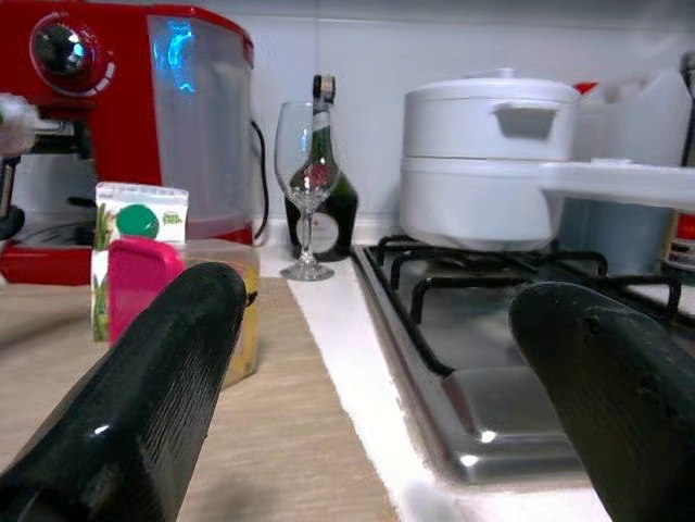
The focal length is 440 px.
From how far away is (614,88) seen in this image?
1.798 feet

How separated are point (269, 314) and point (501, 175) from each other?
260 mm

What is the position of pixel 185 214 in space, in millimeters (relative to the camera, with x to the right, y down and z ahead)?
(-131, -35, 354)

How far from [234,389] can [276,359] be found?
4.6cm

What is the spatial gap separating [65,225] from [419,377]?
1.696 feet

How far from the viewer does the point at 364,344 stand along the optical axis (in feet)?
1.111

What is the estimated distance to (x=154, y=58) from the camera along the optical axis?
423 millimetres

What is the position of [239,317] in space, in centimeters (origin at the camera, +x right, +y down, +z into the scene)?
(-2.4, 1.3, 9.8)

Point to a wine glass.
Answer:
[305, 185]

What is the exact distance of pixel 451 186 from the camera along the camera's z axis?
0.450 m

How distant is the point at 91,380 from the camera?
0.198ft

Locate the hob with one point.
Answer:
[467,335]

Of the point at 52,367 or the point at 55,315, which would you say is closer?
the point at 52,367

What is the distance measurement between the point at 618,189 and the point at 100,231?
425 mm

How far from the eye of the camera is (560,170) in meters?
0.424

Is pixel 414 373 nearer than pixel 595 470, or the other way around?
pixel 595 470

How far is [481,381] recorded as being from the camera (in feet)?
0.830

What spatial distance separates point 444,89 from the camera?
1.450 ft

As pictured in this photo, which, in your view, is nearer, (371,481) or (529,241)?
(371,481)
